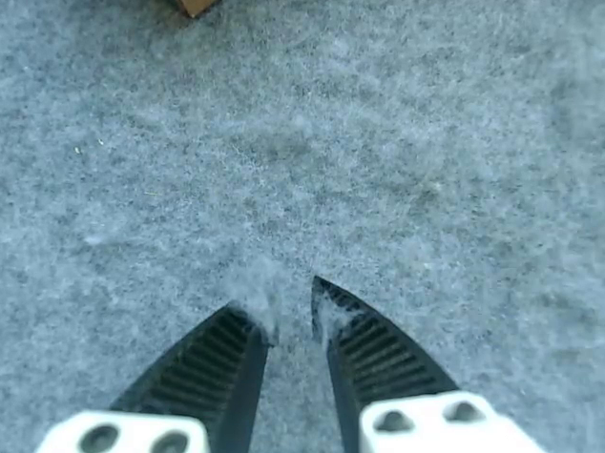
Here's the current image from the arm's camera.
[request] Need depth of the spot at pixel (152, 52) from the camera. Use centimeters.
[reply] Close to 14.6 cm.
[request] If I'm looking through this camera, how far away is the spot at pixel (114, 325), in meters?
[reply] About 0.139 m from the camera.
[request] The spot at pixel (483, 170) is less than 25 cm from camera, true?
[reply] yep
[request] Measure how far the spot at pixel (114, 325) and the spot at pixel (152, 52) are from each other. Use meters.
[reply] They're about 0.092 m apart.
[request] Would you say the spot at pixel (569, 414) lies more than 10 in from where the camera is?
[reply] nope
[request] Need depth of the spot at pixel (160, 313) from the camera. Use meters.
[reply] The depth is 0.138 m.
